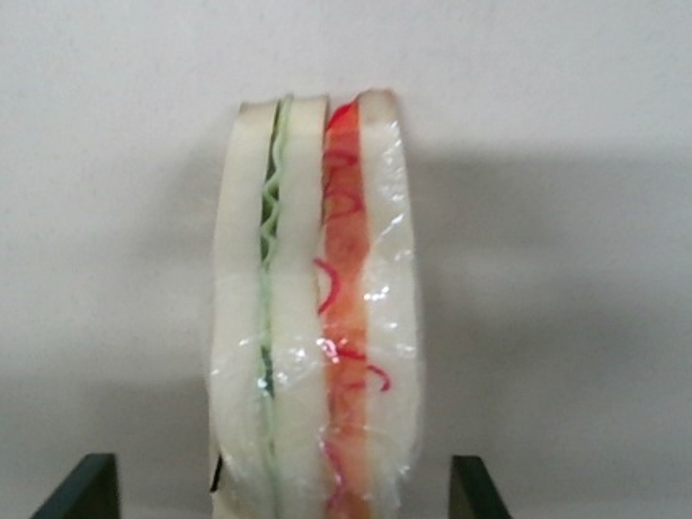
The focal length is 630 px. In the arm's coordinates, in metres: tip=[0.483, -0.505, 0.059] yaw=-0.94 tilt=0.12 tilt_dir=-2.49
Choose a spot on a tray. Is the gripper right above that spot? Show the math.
Tray: at (5, 195)
Going straight down, the gripper lands at: (288, 470)
Error right in the image ≈ -0.091 m
Error up in the image ≈ 0.062 m
Image right, in the arm's axes = (cos(yaw), sin(yaw)) = (cos(-0.94), sin(-0.94)) = (0.590, -0.808)
Image up, in the arm's axes = (-sin(yaw), cos(yaw)) = (0.808, 0.590)
Move = error right · image right + error up · image up = -0.091 · (0.590, -0.808) + 0.062 · (0.808, 0.590) = (-0.004, 0.110) m
New position = tip + move = (0.483, -0.505) + (-0.004, 0.110) = (0.479, -0.395) m
Distance to move = √((-0.004)² + 0.110²) = 0.110 m
Lined up (within 0.02 m)? 0.110 ≥ 0.02, so no
